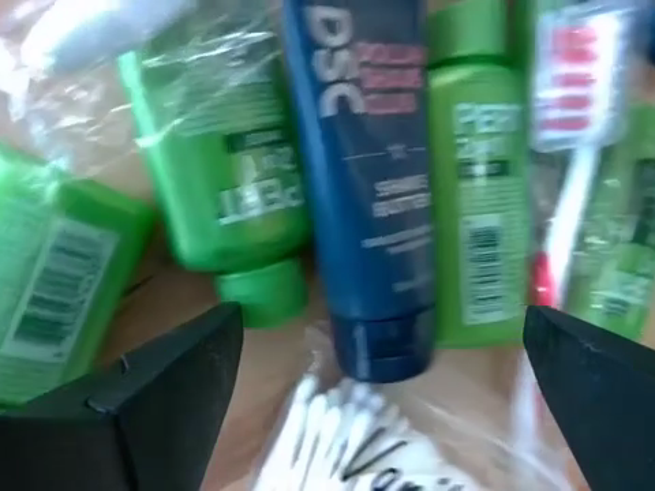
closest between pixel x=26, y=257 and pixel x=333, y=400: Pixel x=26, y=257
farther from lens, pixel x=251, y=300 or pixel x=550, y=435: Pixel x=550, y=435
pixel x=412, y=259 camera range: 106 mm
